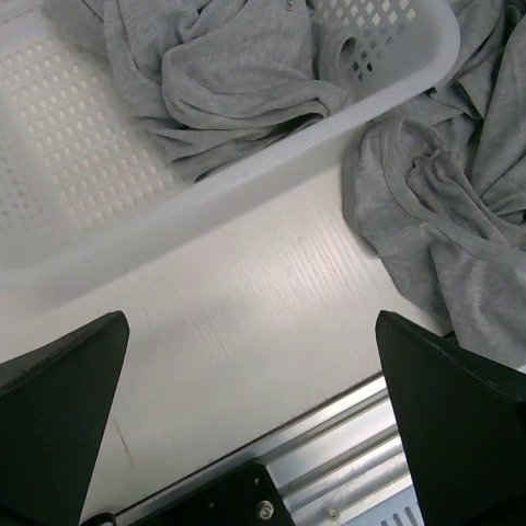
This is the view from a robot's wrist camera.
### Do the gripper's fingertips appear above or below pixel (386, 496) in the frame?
Above

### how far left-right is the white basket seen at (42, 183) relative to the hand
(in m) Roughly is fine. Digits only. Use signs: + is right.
-0.18

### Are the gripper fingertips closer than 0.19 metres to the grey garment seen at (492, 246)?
No

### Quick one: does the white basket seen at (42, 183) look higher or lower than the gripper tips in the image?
Higher

